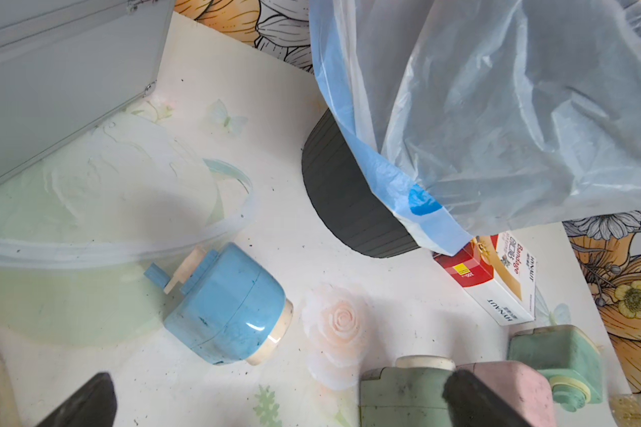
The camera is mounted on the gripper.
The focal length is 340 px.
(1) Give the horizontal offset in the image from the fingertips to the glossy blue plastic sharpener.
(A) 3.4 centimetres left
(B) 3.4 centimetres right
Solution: (A) 3.4 centimetres left
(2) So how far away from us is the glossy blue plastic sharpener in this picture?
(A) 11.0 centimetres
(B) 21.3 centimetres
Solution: (B) 21.3 centimetres
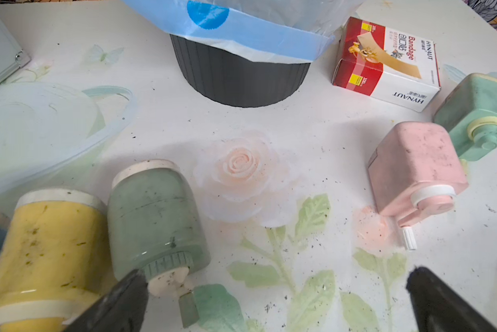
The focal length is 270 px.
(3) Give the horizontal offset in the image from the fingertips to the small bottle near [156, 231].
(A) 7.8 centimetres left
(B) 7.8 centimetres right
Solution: (A) 7.8 centimetres left
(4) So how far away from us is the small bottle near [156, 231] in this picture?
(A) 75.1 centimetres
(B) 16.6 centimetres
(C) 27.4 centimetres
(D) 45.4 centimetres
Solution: (B) 16.6 centimetres
